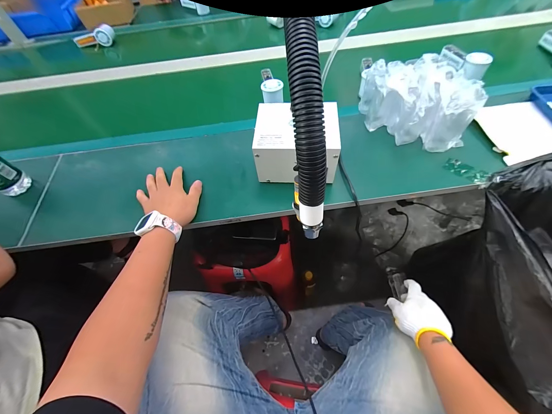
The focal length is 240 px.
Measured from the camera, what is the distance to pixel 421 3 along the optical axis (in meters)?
1.049

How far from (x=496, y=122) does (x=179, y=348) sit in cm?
90.7

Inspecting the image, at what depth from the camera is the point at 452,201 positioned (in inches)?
45.33

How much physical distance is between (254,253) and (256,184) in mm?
258

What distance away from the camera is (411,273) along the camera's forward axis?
99.7cm

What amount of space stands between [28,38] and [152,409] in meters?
1.733

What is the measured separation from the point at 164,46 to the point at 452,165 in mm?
1475

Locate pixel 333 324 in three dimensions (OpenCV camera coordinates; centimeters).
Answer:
(21.5, 44.0, 89.1)

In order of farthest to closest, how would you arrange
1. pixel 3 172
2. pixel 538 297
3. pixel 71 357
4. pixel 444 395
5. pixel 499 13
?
pixel 499 13 → pixel 3 172 → pixel 538 297 → pixel 444 395 → pixel 71 357

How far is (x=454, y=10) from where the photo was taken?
1093 millimetres

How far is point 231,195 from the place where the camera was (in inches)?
19.91

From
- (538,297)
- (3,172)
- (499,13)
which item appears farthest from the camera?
(499,13)

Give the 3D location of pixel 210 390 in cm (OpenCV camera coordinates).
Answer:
(-11.8, 33.0, 42.7)

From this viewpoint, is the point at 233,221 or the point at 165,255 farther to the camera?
the point at 233,221

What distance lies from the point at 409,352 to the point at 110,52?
1.505 metres

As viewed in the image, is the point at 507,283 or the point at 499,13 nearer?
the point at 507,283

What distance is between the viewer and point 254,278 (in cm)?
70.9

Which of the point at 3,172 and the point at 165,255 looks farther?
the point at 3,172

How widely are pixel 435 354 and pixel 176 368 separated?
46.7cm

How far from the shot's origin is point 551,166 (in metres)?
0.484

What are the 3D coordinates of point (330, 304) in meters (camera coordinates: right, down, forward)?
(0.244, 0.431, 1.055)

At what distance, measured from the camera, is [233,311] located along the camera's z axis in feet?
2.052

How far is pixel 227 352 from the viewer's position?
0.496 meters
